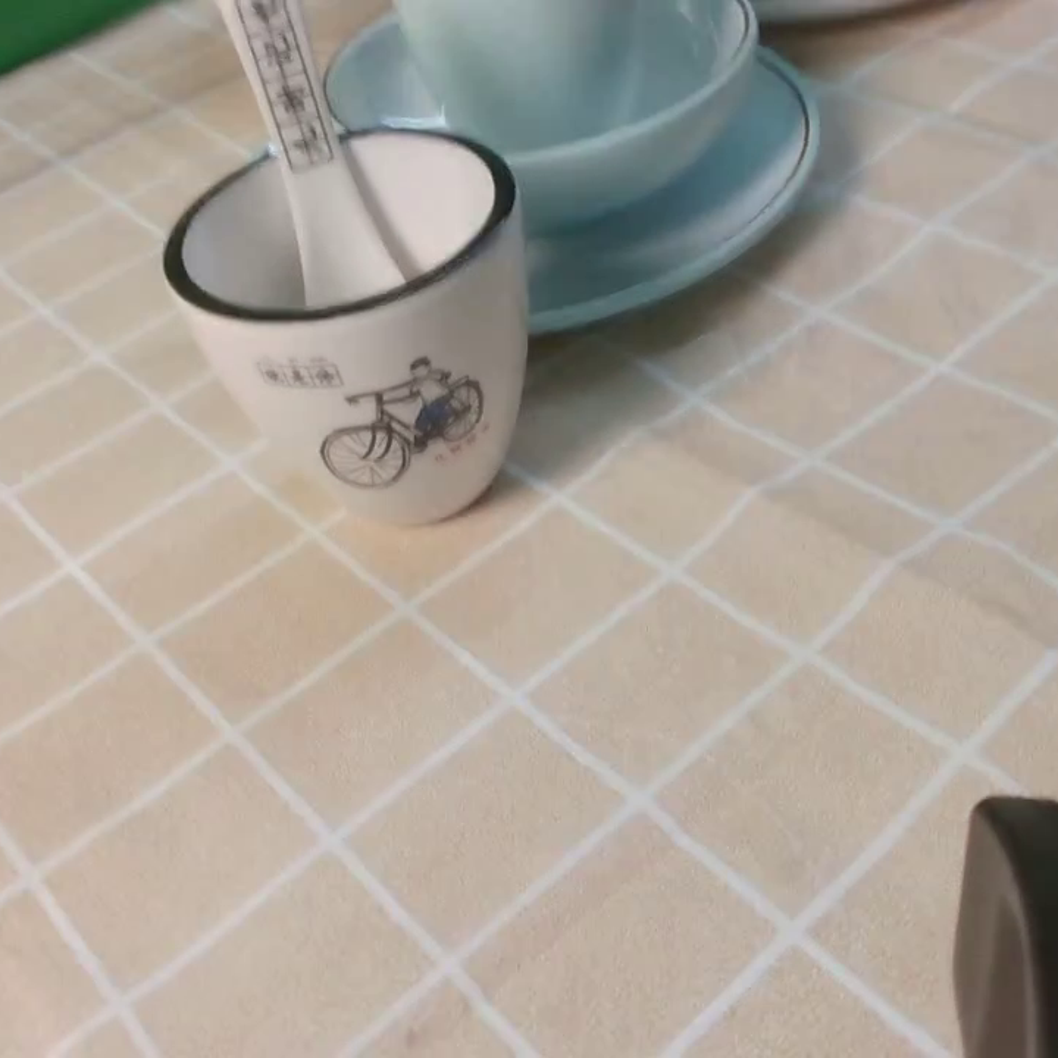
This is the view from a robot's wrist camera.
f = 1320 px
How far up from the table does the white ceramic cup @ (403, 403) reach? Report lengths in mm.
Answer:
The white ceramic cup @ (403, 403) rises 74 millimeters from the table.
